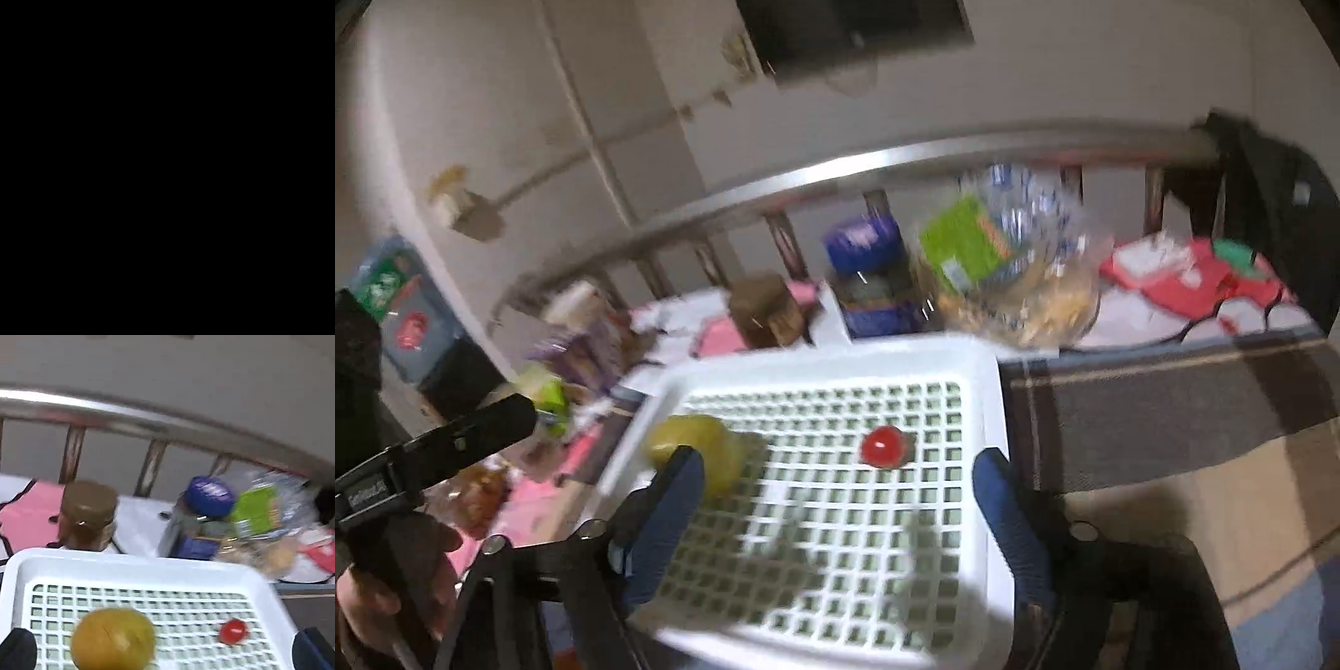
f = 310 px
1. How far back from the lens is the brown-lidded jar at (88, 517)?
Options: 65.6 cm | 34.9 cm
34.9 cm
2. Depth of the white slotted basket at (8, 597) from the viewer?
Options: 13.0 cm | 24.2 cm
24.2 cm
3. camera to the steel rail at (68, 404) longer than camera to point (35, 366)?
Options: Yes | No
No
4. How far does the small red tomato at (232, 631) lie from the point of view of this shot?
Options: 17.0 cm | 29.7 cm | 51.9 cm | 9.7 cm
29.7 cm
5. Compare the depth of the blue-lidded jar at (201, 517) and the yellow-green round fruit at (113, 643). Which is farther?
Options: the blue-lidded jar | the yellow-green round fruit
the blue-lidded jar
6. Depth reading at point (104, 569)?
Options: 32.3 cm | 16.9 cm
32.3 cm
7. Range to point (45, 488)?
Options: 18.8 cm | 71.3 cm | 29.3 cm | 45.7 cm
45.7 cm
